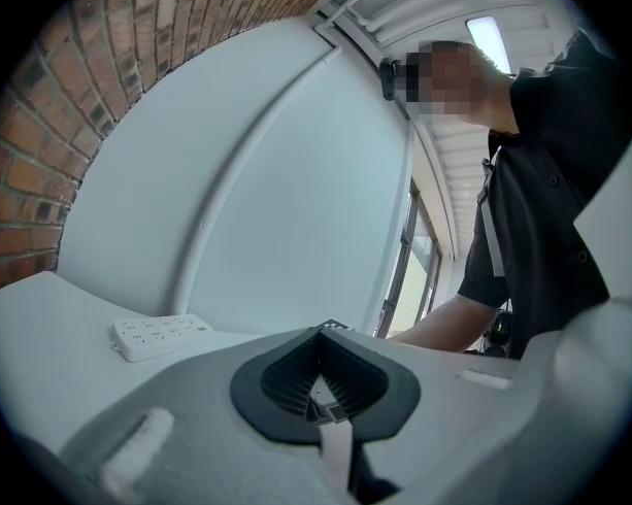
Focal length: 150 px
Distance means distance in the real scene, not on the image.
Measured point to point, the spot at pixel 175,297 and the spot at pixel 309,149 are 65.4 cm apart.
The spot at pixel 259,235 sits 46.4 cm from the camera.
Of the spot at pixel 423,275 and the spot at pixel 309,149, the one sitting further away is the spot at pixel 423,275.
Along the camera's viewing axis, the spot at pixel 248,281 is 45.4 cm out.
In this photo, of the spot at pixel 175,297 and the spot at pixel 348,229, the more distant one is the spot at pixel 348,229.
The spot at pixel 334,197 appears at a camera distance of 64.3 cm.
